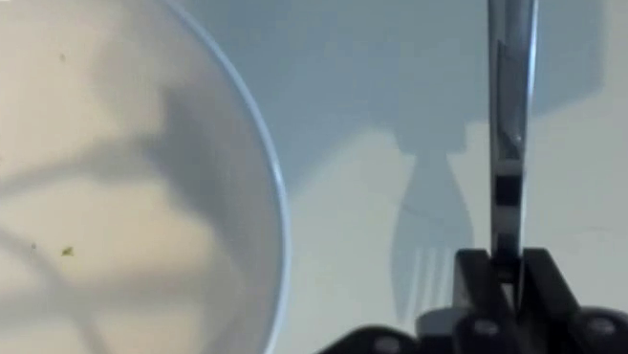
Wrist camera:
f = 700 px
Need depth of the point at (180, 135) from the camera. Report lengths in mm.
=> 243 millimeters.
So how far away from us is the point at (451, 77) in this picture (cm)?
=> 24.3 centimeters.
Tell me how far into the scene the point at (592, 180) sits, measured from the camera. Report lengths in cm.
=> 24.0 centimeters.
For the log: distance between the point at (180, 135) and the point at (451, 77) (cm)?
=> 9.5 centimeters.
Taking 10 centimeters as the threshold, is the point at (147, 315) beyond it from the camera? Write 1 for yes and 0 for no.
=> 1
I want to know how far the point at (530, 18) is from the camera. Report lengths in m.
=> 0.164 meters.
